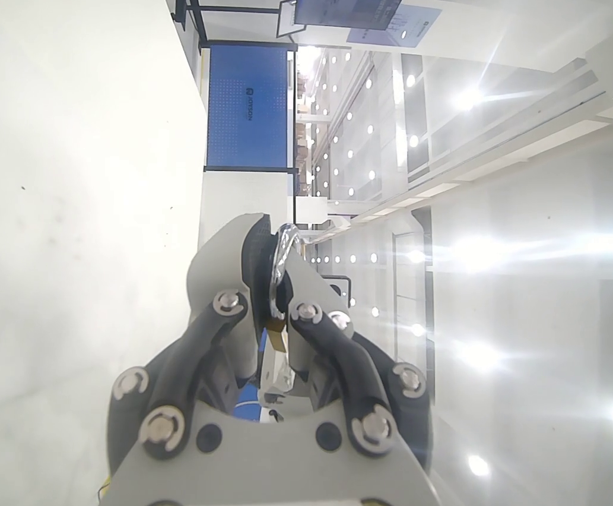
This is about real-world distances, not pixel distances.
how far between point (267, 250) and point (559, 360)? Measured point to point, point (267, 250) and point (559, 360) are 481 centimeters apart.
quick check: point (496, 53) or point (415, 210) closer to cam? Looking at point (496, 53) and point (415, 210), what sits nearer the lens is point (496, 53).
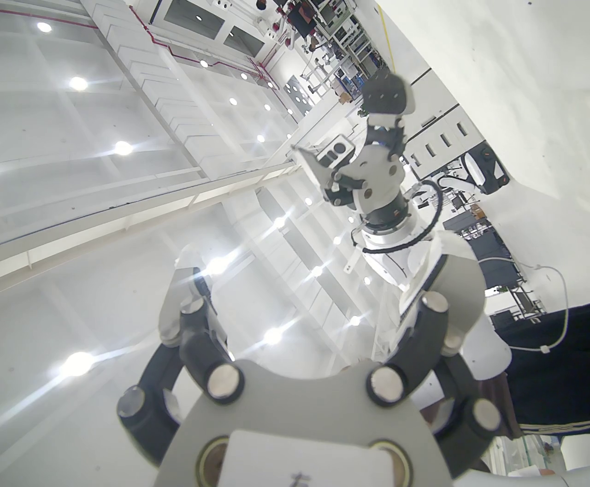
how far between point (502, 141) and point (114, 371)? Measured point to point, point (502, 141) and point (114, 371) are 348 centimeters apart.
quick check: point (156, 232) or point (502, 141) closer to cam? Looking at point (156, 232) and point (502, 141), what sits nearer the lens is point (502, 141).
